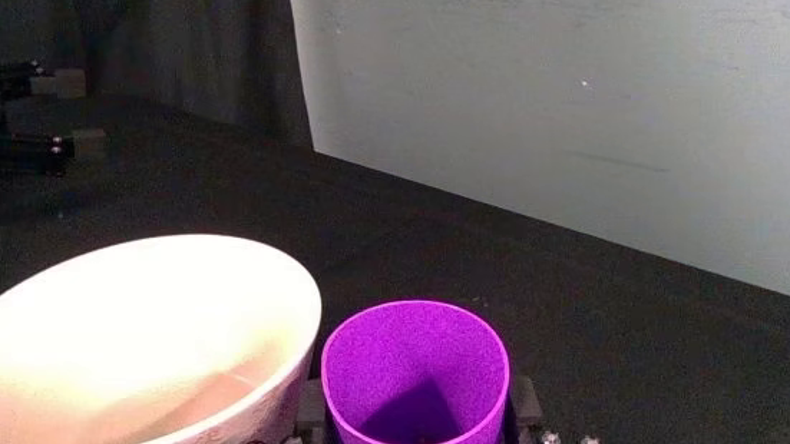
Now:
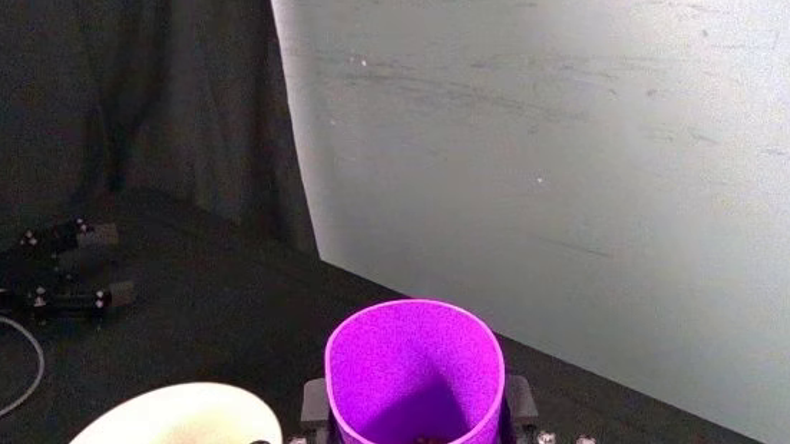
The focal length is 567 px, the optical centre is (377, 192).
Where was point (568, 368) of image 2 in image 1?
[658, 261]
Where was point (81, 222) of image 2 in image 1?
[36, 65]
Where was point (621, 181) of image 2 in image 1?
[685, 77]
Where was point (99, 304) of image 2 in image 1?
[56, 150]
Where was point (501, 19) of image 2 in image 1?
out of view
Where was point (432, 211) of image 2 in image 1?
[452, 129]
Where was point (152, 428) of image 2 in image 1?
[123, 295]
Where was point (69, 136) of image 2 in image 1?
[35, 26]
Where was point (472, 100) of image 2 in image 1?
out of view
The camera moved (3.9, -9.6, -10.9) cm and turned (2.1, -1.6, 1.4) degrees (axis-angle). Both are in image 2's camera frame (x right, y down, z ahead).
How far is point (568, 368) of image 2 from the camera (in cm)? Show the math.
Same point in image 1: (658, 261)
Lens distortion: small
With the camera's turn undone = (658, 261) rotated by (-2.1, 1.6, -1.4) degrees = (681, 276)
Shift in x = 681 - 568 = 113 px
Pixels from centre = 681 - 377 = 304 px
Depth = (focal length · move right - pixels from centre · move ahead) / shift = (567 · 3.9 - 304 · (-10.9)) / 113 = (2211.3 - (-3313.6)) / 113 = 5524.9 / 113 = 48.9 cm
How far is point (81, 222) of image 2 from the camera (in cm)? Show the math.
Same point in image 1: (36, 65)
Lens distortion: small
With the camera's turn undone = (36, 65) rotated by (-2.1, 1.6, -1.4) degrees = (57, 96)
Shift in y = 96 - 222 = -126 px
Pixels from centre = 96 - 192 = -96 px
Depth = (focal length · move down - pixels from centre · move ahead) / shift = (567 · (-9.6) - (-96) · (-10.9)) / (-126) = (-5443.2 - 1046.4) / (-126) = -6489.6 / (-126) = 51.5 cm
